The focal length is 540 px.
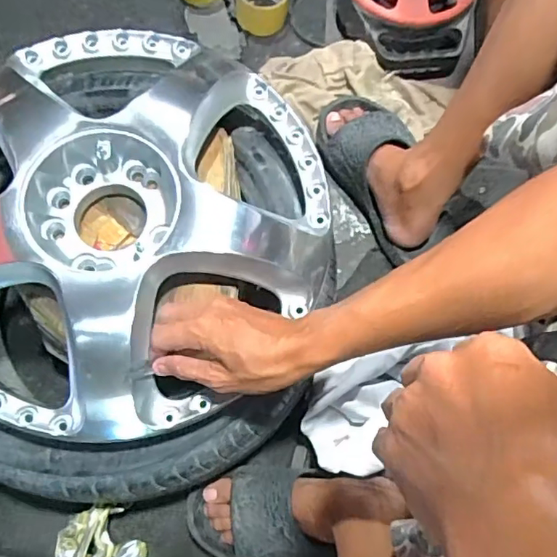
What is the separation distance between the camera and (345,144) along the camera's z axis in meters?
0.762

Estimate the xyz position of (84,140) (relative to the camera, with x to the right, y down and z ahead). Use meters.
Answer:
(-0.192, -0.133, 0.551)

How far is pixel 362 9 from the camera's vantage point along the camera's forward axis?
877mm

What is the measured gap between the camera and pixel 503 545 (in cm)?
14.7

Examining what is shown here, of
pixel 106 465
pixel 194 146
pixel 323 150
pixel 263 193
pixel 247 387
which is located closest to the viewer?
pixel 247 387

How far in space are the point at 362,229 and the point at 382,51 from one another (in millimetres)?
278

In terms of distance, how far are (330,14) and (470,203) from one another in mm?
394

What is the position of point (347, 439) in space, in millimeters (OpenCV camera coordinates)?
(80, 189, 612)

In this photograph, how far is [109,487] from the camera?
0.516m

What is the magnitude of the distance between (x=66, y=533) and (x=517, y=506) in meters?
0.575

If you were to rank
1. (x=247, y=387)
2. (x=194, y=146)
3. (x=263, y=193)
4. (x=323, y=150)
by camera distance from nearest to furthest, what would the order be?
(x=247, y=387) < (x=194, y=146) < (x=263, y=193) < (x=323, y=150)

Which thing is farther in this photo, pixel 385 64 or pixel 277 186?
pixel 385 64

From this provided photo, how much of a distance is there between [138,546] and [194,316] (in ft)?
1.074

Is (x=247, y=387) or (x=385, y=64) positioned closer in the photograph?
(x=247, y=387)

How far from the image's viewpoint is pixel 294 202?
62.2 centimetres

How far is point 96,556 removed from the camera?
563 mm

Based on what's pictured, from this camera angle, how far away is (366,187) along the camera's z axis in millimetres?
748

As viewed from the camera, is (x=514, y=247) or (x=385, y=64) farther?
(x=385, y=64)

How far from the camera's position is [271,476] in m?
0.589

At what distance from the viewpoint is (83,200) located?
0.564 metres

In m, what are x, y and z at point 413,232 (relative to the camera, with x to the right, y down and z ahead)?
(0.172, -0.054, 0.712)

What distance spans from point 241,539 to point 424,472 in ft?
1.490

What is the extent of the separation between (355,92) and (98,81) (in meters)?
0.369
